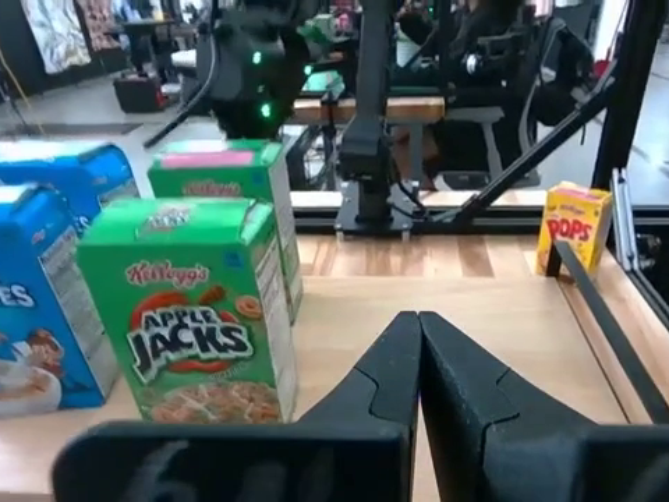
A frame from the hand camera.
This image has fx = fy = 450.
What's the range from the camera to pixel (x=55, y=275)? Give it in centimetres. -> 23.5 centimetres
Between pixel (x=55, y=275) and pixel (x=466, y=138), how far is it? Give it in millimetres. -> 1904 millimetres
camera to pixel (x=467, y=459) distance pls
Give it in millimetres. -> 65 millimetres
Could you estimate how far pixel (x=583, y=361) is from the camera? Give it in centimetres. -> 26.9 centimetres
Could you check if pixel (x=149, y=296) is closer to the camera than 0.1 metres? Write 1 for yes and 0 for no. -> 0
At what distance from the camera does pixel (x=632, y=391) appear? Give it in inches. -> 9.6 inches
